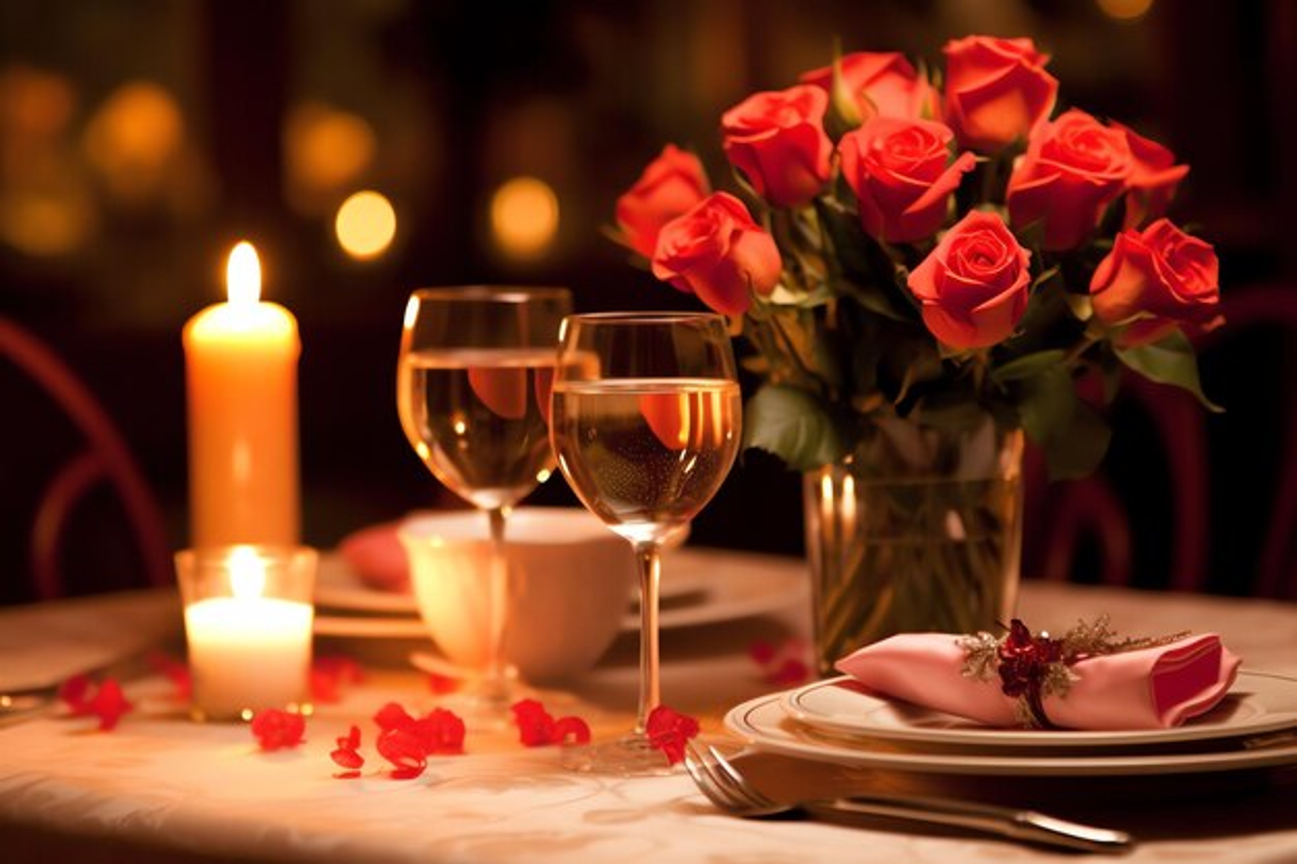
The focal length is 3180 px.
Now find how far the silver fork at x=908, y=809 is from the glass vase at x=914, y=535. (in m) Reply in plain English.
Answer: Close to 0.33 metres.
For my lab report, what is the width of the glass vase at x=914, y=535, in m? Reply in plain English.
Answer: Around 0.12 metres, I'd say.
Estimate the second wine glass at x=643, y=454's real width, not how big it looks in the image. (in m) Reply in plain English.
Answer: About 0.08 metres.
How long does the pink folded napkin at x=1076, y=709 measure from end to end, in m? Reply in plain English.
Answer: Probably 0.17 metres.
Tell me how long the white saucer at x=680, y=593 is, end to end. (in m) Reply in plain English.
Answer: I'd guess 0.29 metres.
